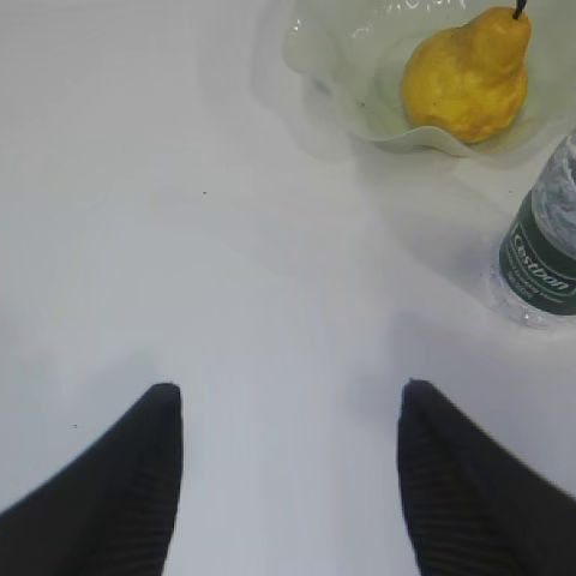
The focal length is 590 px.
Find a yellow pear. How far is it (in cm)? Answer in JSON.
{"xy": [463, 84], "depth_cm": 33.7}
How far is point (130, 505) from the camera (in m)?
0.083
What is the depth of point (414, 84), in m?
0.354
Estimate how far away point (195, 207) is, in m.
0.380
